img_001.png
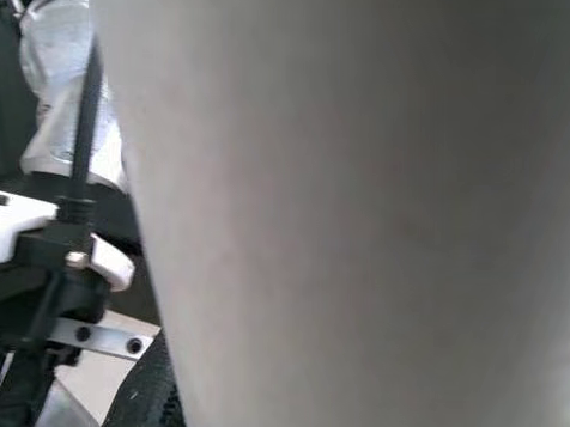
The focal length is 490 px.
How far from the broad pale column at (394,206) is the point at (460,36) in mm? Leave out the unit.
16

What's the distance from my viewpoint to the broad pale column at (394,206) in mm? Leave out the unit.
45

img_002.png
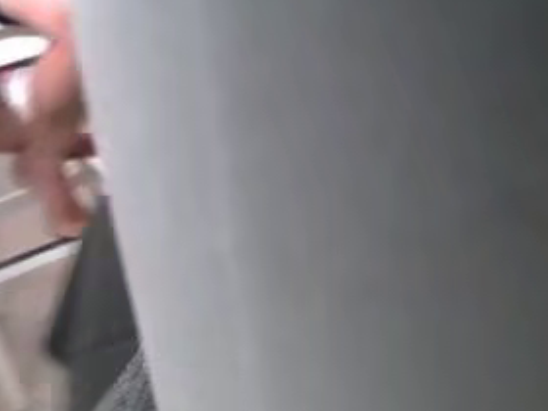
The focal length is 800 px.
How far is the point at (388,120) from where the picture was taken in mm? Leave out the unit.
45

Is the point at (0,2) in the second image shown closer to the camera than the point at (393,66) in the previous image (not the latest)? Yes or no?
no

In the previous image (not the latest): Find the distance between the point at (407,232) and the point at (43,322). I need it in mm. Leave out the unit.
170

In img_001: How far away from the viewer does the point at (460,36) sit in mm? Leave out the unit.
39

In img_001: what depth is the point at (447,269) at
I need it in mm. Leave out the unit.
47

